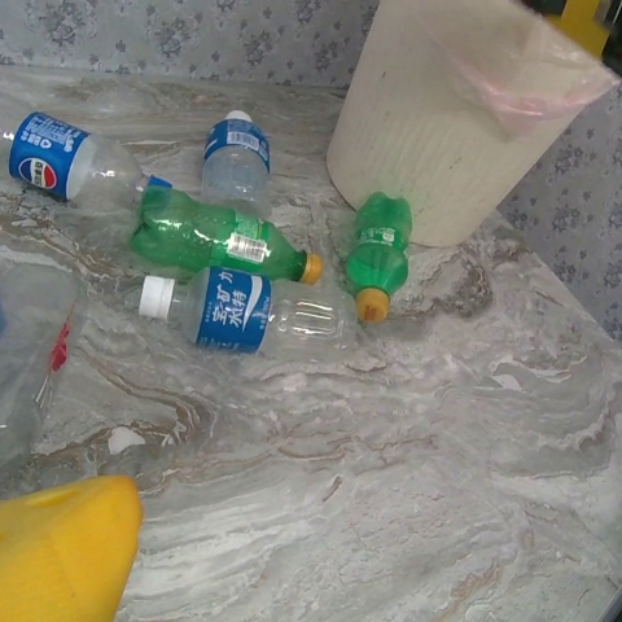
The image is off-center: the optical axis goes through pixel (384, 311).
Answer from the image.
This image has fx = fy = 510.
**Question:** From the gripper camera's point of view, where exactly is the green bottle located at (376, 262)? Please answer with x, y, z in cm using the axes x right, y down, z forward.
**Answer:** (-0.8, -4.6, 47.8)

